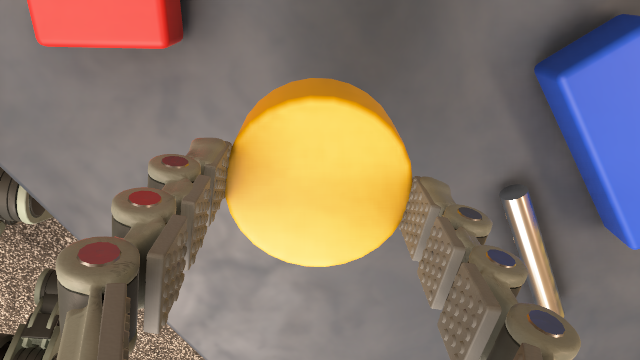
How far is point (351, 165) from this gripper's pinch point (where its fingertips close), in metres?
0.020

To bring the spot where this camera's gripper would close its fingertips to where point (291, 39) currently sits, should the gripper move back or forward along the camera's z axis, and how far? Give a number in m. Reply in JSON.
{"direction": "forward", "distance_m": 0.077}

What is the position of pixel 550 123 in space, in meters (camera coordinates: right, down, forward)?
(0.129, -0.032, 0.248)

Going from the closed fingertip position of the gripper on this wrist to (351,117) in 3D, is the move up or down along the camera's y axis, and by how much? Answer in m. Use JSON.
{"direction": "up", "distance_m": 0.030}

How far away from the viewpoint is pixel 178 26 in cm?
21.3

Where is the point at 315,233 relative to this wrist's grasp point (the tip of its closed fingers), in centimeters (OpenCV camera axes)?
(-0.1, 1.1, 2.0)

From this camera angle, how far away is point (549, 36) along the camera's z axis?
0.228m

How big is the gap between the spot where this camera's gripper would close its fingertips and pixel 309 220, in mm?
19

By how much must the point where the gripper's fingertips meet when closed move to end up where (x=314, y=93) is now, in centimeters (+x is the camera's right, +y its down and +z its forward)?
(-0.2, -3.9, 0.2)

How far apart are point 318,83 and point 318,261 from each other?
0.069 meters

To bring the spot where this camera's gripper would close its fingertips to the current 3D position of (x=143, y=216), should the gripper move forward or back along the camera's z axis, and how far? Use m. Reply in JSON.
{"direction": "back", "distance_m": 0.047}

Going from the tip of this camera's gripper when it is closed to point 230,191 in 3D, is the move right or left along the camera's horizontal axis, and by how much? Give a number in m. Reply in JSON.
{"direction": "left", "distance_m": 0.032}

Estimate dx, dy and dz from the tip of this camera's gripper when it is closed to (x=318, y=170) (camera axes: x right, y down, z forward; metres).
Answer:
(0.000, -0.012, 0.009)

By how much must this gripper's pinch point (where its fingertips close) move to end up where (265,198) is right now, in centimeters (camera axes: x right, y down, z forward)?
(-2.0, -0.2, 1.3)

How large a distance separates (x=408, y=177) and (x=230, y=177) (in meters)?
0.064

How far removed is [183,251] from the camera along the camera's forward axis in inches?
4.26

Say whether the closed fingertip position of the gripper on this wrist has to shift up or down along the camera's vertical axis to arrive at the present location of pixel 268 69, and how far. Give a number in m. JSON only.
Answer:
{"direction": "up", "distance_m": 0.067}

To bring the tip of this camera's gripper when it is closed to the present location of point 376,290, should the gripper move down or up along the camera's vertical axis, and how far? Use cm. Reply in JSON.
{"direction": "down", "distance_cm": 6.5}

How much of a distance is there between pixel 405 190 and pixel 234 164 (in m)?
0.063

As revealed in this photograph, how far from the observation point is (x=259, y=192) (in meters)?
0.162
